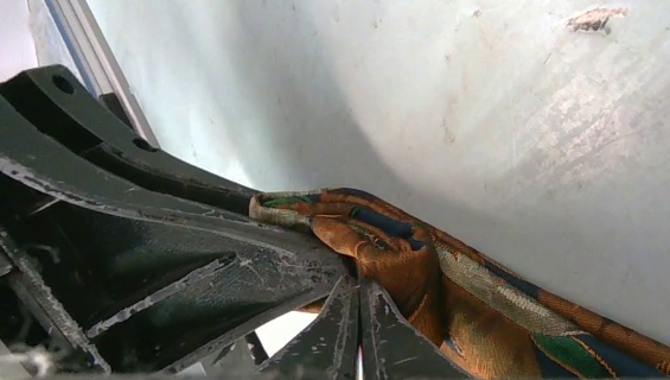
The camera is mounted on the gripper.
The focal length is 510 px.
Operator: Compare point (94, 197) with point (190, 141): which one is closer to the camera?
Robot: point (94, 197)
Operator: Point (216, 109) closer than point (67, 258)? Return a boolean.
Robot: False
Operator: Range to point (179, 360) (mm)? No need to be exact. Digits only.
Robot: 160
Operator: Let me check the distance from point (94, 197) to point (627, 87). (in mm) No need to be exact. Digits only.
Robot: 133
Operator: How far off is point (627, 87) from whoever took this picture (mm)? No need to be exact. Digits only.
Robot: 90
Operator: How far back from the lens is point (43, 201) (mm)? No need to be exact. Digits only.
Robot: 151
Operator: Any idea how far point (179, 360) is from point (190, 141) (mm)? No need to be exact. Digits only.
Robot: 149
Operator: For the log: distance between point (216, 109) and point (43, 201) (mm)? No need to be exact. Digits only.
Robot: 103
